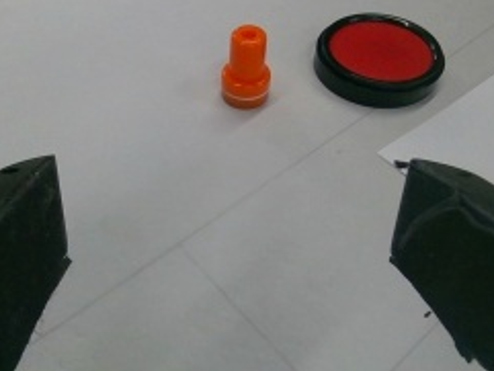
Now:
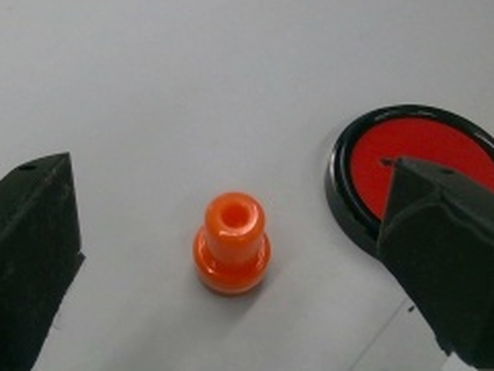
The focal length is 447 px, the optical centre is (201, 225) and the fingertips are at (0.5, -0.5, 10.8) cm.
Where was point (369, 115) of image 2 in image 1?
[343, 19]
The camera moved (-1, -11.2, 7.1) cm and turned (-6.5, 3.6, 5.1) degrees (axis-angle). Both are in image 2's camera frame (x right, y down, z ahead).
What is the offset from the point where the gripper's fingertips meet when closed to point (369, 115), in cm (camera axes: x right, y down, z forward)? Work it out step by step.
In image 1: (343, 19)
Lens distortion: small
Without the rotation = (343, 19) rotated by (6.5, -3.6, -5.1) degrees = (299, -53)
Parallax in y = -53 - 115 = -168 px
Pixels from centre = -53 - 225 = -278 px
Depth = (focal length × move down - pixels from centre × move ahead) / parallax = (447 × (-11.2) - (-278) × 7.1) / (-168) = (-5006.4 - (-1973.8)) / (-168) = -3032.6 / (-168) = 18.1 cm
Right of the camera = (x - centre x) × depth / focal length = (369 - 201) × 18.1 / 447 = 6.8 cm
Down from the camera = (y - centre y) × depth / focal length = (115 - 225) × 18.1 / 447 = -4.5 cm
From the fingertips = (right, down, depth) - fingertips = (6.8, -4.5, 18.1) - (0.5, -0.5, 10.8) = (6.3, -4.0, 7.3) cm
If I closed now, would that point be between the fingertips? no
